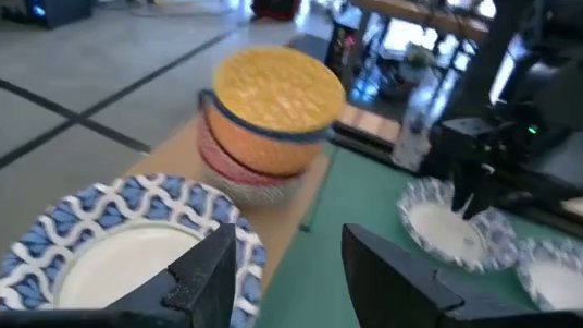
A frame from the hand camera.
To fit around the bowl seen at column 274, row 99, the fingers should spread 115 millimeters.
Looking through the camera, the bowl seen at column 274, row 99 is about 369 millimeters away.
